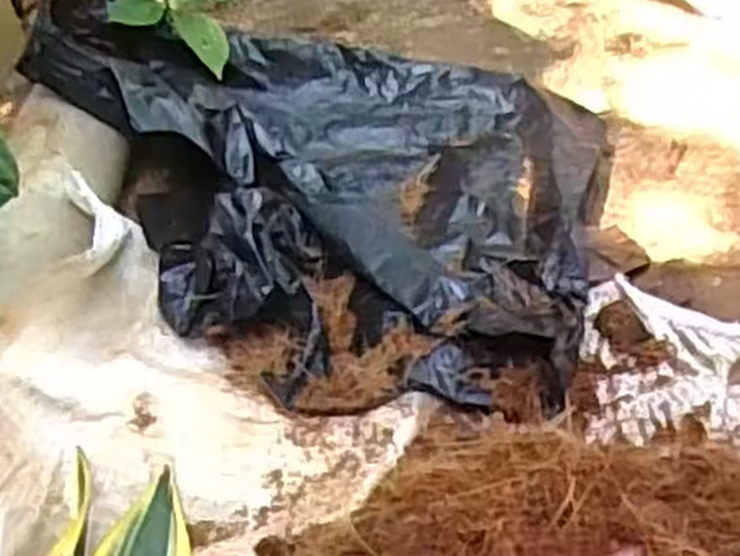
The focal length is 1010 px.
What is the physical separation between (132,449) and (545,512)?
10.19 inches

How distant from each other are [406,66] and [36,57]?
0.972 ft

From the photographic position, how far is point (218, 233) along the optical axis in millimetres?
646

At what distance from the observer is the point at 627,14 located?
97.0 cm

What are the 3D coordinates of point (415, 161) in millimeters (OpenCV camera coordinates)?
(36, -93, 809)

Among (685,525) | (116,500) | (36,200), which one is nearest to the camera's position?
(685,525)

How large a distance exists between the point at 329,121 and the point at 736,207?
0.332m

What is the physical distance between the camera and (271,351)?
68.5 centimetres

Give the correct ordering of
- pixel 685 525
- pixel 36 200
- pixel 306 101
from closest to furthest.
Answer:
pixel 685 525, pixel 36 200, pixel 306 101

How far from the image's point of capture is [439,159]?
80.7 cm

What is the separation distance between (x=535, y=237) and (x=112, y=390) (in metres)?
0.312

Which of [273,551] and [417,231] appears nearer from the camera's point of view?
[273,551]

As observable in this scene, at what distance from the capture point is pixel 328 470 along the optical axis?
24.47 inches

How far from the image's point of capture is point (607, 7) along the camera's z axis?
978 millimetres

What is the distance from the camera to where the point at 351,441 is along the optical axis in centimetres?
63.8

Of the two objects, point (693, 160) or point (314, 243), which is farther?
point (693, 160)

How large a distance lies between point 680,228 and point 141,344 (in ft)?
1.358

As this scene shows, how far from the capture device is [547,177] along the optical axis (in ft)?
2.466

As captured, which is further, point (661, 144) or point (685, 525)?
point (661, 144)

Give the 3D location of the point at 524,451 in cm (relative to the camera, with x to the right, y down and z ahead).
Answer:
(8.7, 9.8, 56.3)

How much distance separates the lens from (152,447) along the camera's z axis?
2.029 ft

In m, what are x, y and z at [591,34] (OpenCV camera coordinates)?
(0.208, -0.229, 0.955)

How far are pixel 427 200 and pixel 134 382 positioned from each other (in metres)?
0.262
